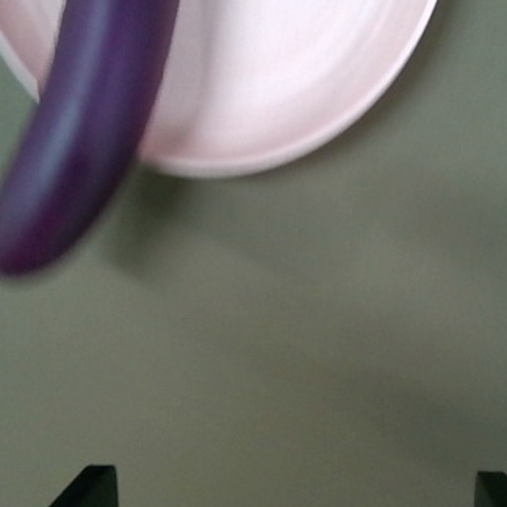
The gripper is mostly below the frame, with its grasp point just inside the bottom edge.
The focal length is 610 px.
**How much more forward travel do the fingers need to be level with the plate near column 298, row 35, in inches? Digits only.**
4.0

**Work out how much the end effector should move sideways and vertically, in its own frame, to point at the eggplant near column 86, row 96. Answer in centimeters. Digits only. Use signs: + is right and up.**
-7.5, 12.0

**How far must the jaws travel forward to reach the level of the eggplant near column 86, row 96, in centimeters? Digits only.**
5.4

